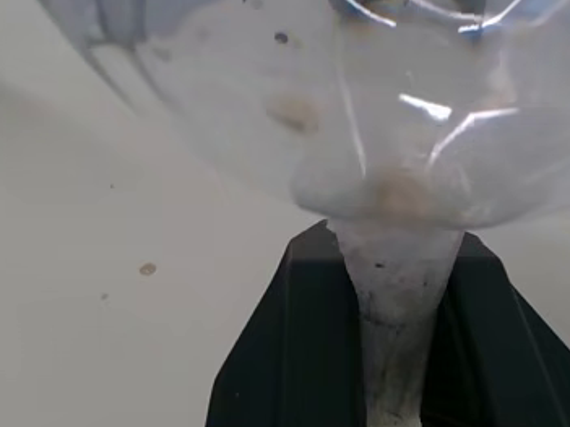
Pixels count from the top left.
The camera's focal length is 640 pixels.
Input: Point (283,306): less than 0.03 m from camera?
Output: No.
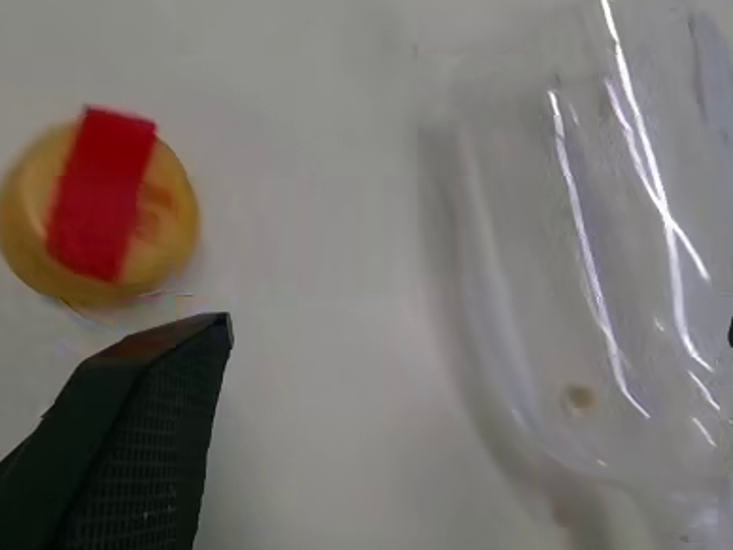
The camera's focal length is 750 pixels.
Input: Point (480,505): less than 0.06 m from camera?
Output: No.
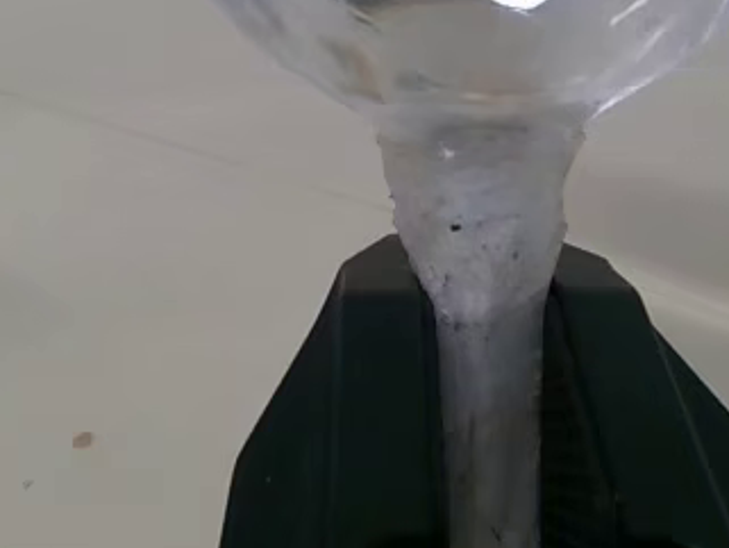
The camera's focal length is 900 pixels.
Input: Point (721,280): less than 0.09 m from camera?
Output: No.
